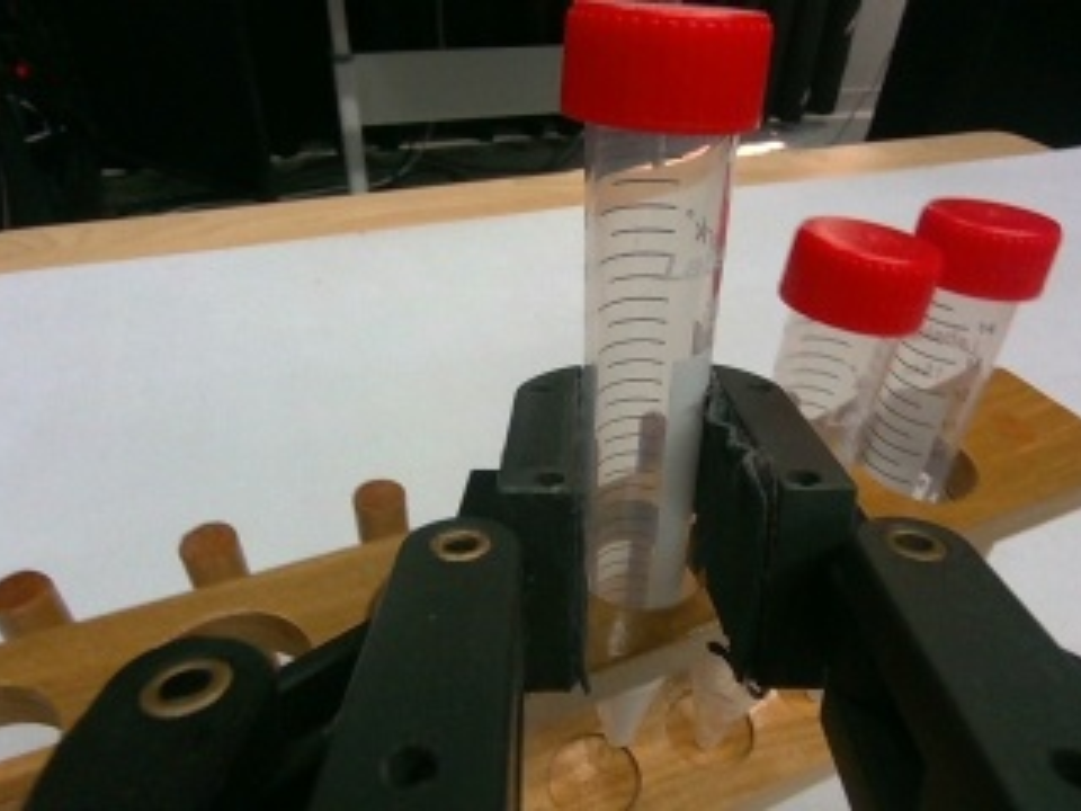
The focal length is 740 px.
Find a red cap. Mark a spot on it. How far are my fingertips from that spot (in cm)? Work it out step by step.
Where the fingertips would meet: at (637, 455), depth ≈ 11.4 cm
Red cap: at (667, 62), depth ≈ 6.5 cm
Forward = object depth − fingertip depth = 6.5 − 11.4 = -4.9 cm
Right of the fingertips ≈ -0.1 cm
Down from the fingertips ≈ -3.8 cm
Total distance = √(forward² + right² + down²) = √((-4.9)² + (-0.1)² + (-3.8)²) = 6.2 cm
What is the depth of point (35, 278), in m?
0.33
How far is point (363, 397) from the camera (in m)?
0.28
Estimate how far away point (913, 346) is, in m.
0.12
